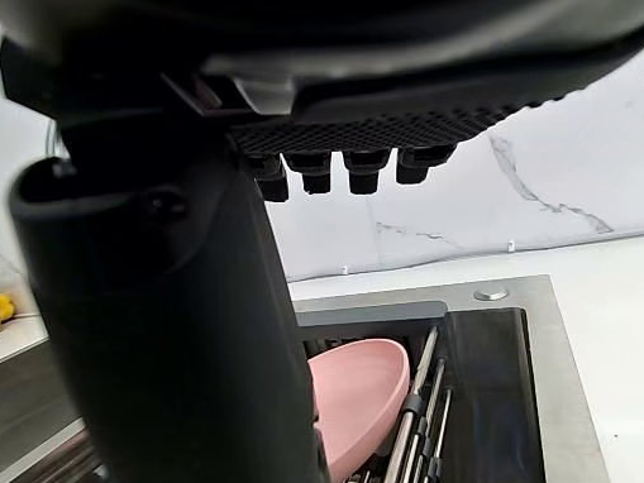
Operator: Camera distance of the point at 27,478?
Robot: Maybe 27.8 cm.
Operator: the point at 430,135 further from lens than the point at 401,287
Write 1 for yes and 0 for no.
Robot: 0
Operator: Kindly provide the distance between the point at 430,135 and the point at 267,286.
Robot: They're about 4.7 cm apart.
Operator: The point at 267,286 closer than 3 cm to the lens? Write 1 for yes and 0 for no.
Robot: 0
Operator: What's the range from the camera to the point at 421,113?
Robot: Roughly 6.8 cm.
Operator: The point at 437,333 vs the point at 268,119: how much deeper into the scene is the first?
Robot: The point at 437,333 is farther by 24.9 cm.
